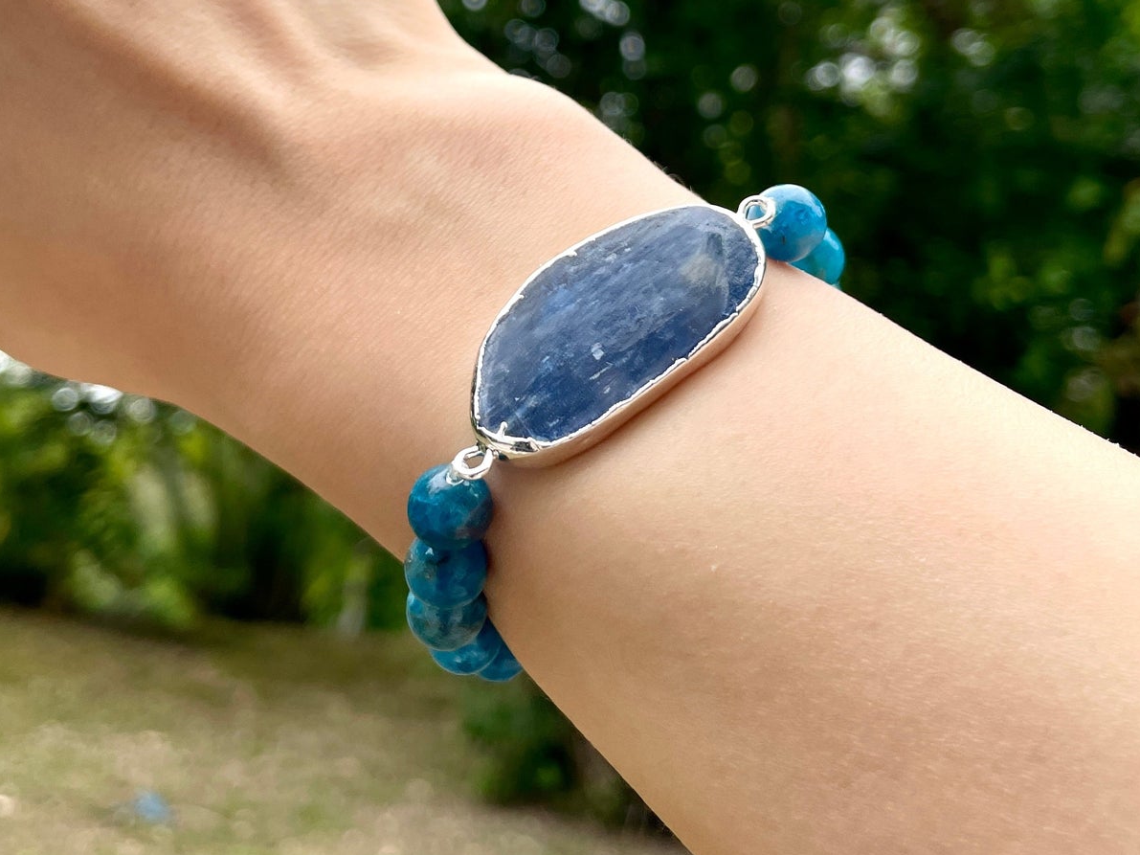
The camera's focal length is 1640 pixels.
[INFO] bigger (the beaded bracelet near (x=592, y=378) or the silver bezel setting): the beaded bracelet
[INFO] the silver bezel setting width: 0.020 m
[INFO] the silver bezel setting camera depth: 0.184 m
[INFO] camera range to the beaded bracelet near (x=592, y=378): 0.187 m
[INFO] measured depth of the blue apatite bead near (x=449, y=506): 0.184 m
